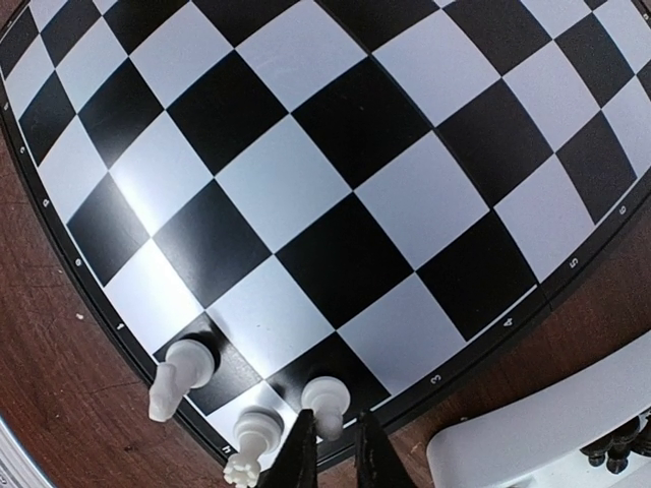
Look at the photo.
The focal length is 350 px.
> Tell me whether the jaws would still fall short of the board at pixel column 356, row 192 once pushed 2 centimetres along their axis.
yes
